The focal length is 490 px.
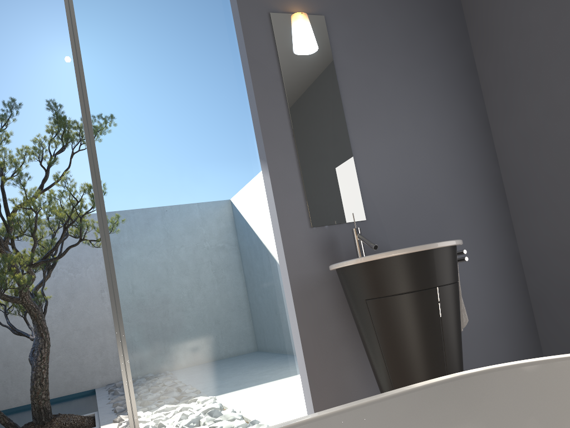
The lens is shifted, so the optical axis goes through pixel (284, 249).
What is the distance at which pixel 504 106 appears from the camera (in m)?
3.22

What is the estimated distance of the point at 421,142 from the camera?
3.11m

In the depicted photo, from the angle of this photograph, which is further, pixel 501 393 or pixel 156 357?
pixel 156 357

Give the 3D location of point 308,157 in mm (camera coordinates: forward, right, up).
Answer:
(2779, 130, 517)

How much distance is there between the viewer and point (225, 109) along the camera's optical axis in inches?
109

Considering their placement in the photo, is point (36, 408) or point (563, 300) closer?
point (563, 300)

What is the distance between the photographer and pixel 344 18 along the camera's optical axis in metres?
3.04

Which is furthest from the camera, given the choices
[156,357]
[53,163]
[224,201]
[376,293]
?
[53,163]

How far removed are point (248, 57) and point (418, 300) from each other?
64.3 inches

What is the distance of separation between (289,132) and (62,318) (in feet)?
20.3

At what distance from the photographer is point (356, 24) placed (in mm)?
3065

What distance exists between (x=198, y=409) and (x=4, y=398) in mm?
6107

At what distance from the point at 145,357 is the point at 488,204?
2.33 meters

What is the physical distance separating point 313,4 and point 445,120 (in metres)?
1.11

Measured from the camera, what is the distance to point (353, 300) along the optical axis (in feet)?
7.57

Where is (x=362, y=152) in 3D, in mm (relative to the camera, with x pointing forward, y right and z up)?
(2933, 459, 579)

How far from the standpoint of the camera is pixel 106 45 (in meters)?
2.58

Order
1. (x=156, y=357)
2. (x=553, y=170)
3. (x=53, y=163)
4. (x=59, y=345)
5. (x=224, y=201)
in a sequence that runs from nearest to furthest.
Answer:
(x=156, y=357) < (x=224, y=201) < (x=553, y=170) < (x=53, y=163) < (x=59, y=345)

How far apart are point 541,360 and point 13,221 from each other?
481 cm

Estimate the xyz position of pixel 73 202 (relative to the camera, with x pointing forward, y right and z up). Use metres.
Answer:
(4.29, -1.84, 0.41)

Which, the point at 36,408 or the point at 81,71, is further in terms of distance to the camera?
the point at 36,408

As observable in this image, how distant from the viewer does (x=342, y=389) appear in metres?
2.65

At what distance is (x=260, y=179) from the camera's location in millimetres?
2788
